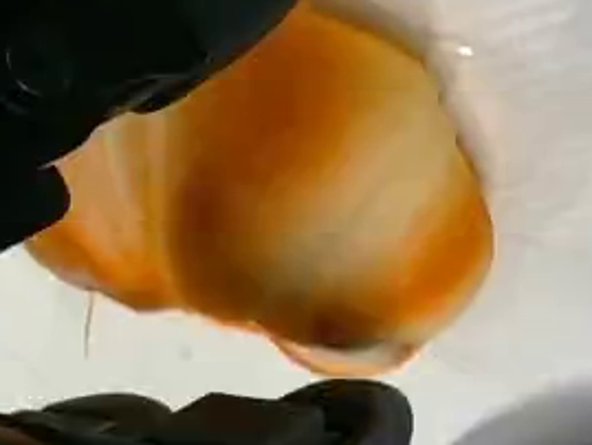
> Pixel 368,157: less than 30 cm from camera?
yes
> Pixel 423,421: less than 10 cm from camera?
no
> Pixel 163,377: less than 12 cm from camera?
no
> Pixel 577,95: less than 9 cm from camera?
no
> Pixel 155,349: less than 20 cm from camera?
no
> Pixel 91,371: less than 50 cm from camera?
yes
